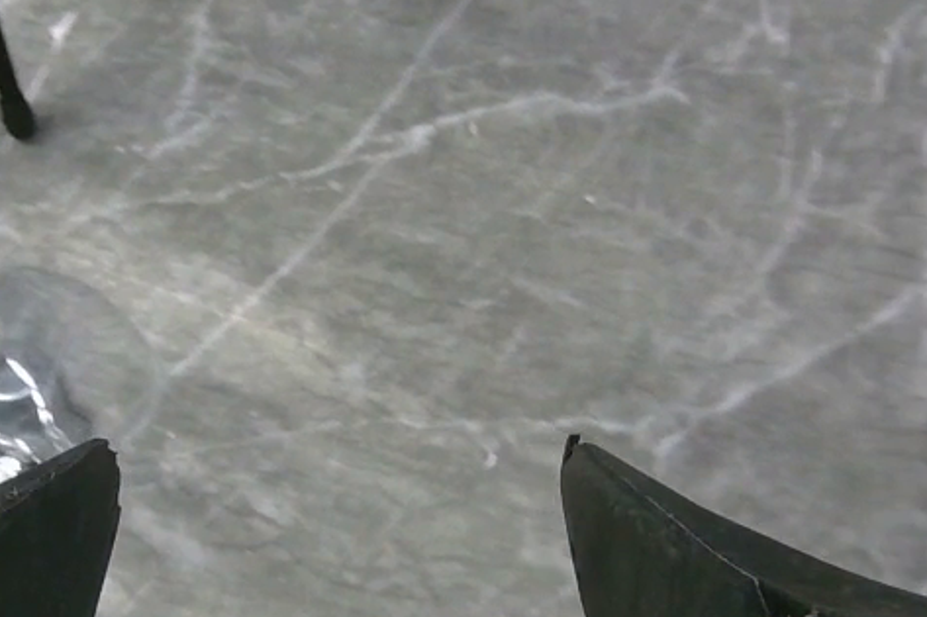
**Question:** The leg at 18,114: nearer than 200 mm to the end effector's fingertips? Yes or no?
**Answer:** no

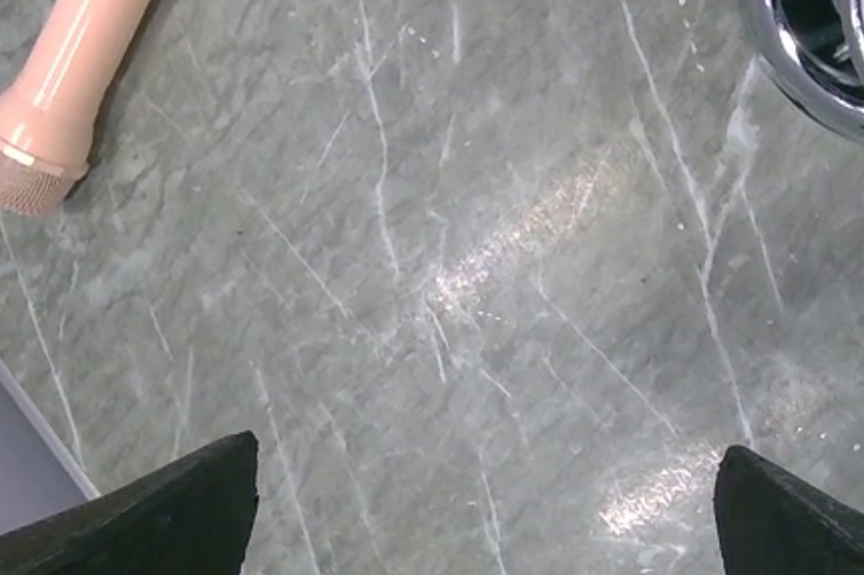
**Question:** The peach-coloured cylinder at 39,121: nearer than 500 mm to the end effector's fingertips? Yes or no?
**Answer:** yes

